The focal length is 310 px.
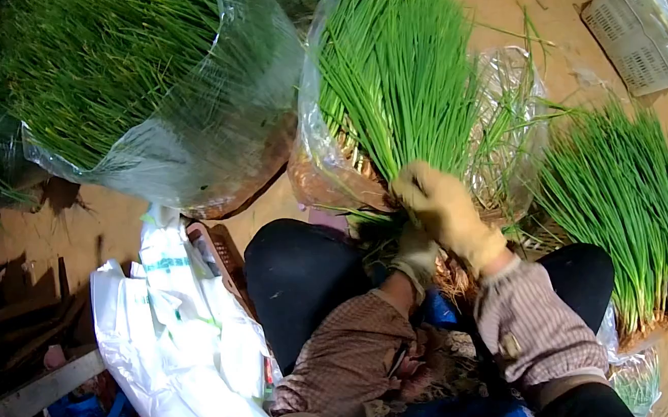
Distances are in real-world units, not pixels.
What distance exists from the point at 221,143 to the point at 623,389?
1.243m

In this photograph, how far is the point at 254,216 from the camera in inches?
30.52

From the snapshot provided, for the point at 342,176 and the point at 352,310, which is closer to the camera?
the point at 352,310

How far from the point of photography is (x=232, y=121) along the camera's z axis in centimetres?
44.0

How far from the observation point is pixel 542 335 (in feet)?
0.823

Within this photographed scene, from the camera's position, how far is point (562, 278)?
0.368 m

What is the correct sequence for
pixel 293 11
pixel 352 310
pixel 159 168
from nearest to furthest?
1. pixel 352 310
2. pixel 159 168
3. pixel 293 11

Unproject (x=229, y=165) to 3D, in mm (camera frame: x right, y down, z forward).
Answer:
(-195, -78, 550)

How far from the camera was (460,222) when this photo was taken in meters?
0.316

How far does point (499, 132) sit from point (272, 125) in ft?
1.890

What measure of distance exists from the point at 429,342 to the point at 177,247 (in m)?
0.521

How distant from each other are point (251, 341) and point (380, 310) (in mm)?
410

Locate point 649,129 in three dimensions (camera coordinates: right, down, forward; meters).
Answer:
(0.719, -0.198, 0.426)

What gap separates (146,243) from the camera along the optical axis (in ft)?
1.995

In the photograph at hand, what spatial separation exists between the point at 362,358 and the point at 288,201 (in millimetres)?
517

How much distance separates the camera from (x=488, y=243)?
29.9 cm

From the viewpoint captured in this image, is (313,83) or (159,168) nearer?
(159,168)

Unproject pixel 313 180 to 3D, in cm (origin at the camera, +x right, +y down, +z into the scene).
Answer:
(-3.8, -5.2, 58.4)

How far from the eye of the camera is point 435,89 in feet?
1.914

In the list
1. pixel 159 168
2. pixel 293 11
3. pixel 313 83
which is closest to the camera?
pixel 159 168

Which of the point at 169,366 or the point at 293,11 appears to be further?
the point at 293,11

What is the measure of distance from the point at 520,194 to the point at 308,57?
23.08 inches

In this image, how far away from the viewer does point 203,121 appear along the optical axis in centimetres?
38.0
